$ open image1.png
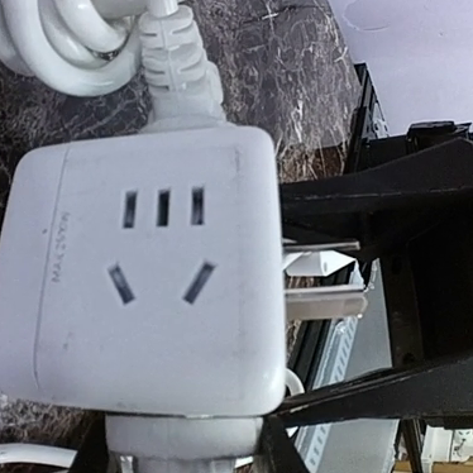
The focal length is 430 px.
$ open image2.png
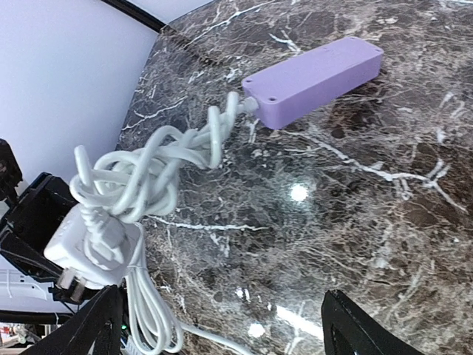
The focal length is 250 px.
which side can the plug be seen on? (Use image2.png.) left
